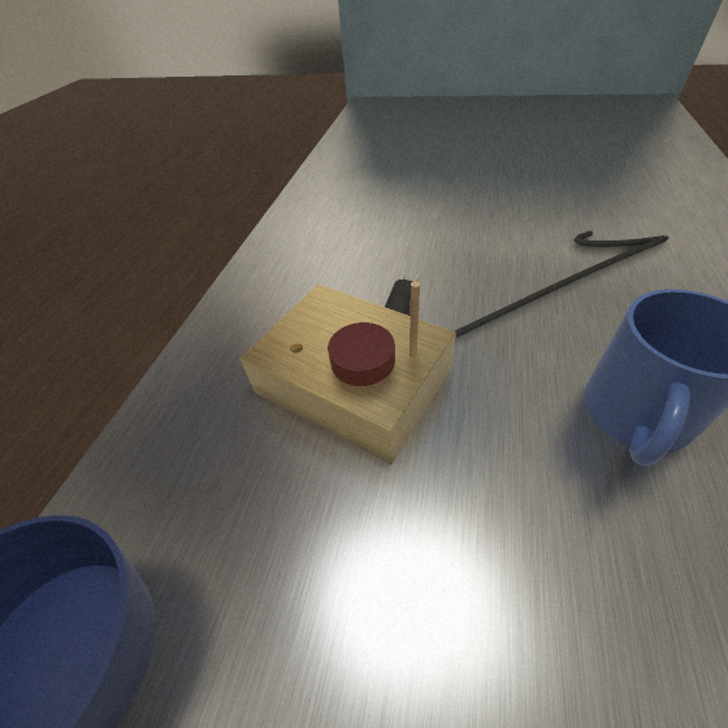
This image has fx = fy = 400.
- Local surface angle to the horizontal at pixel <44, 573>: 77°
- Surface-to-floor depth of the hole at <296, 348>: 0.5 centimetres
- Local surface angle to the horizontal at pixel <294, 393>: 89°
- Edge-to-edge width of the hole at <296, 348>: 1.0 centimetres
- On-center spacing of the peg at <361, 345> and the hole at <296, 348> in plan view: 5.2 centimetres
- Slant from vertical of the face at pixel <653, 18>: 0°
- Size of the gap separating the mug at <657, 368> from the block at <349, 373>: 10.0 centimetres
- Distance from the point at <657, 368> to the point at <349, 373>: 17.9 centimetres
